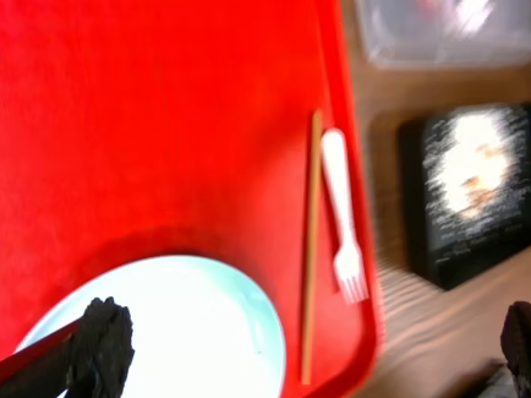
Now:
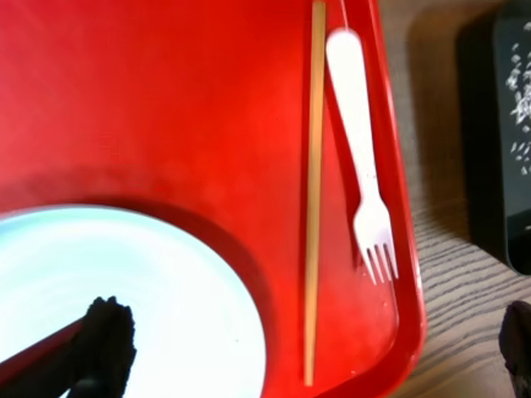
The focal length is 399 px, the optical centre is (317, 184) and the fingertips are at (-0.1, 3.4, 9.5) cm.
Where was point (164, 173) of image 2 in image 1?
[217, 229]
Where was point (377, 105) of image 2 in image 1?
[353, 178]
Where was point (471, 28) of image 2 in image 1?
[406, 129]
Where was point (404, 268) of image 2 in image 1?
[368, 292]
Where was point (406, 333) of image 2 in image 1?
[369, 340]
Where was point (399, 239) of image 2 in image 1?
[365, 270]
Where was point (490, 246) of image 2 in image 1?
[421, 272]
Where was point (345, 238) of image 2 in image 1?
[328, 272]
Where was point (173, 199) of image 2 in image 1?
[221, 248]
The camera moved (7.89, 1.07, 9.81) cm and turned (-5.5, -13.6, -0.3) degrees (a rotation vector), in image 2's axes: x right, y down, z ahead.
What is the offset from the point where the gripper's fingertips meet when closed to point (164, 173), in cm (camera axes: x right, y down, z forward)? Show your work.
In image 1: (217, 229)
Lens distortion: small
Without the rotation = (217, 229) rotated by (5.5, 13.6, 0.3) degrees = (314, 189)
Disparity in x = 314 - 164 = 150 px
Pixels from centre = 314 - 317 = -3 px
Depth = (focal length * move right - pixels from centre * move ahead) / disparity = (399 * 7.89 - (-3) * 9.81) / 150 = (3148.11 - (-29.43)) / 150 = 3177.54 / 150 = 21.2 cm
Right of the camera = (x - centre x) * depth / focal length = (164 - 317) * 21.2 / 399 = -8.1 cm
Down from the camera = (y - centre y) * depth / focal length = (173 - 184) * 21.2 / 399 = -0.6 cm
Offset = (right, down, depth) - fingertips = (-8.1, -0.6, 21.2) - (-0.1, 3.4, 9.5) = (-8.0, -4.0, 11.7) cm
Between the fingers? no
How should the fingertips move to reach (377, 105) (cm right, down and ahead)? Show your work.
In image 1: (353, 178)
Lens distortion: small
Without the rotation = (353, 178) rotated by (5.5, 13.6, 0.3) degrees = (453, 138)
Disparity in x = 453 - 377 = 76 px
Pixels from centre = 453 - 317 = 136 px
Depth = (focal length * move right - pixels from centre * move ahead) / disparity = (399 * 7.89 - 136 * 9.81) / 76 = (3148.11 - 1334.16) / 76 = 1813.95 / 76 = 23.9 cm
Right of the camera = (x - centre x) * depth / focal length = (377 - 317) * 23.9 / 399 = 3.6 cm
Down from the camera = (y - centre y) * depth / focal length = (105 - 184) * 23.9 / 399 = -4.7 cm
Offset = (right, down, depth) - fingertips = (3.6, -4.7, 23.9) - (-0.1, 3.4, 9.5) = (3.7, -8.1, 14.4) cm
Between the fingers? no
